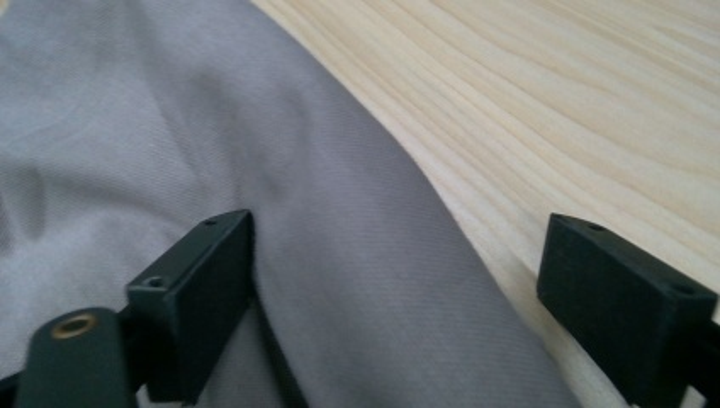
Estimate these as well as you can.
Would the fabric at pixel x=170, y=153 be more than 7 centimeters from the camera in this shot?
yes
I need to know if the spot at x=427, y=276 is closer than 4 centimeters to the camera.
no
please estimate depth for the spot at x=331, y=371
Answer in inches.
2.9
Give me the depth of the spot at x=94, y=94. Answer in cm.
13.6
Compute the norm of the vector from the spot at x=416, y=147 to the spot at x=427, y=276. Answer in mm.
65
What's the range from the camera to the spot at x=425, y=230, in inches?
3.2
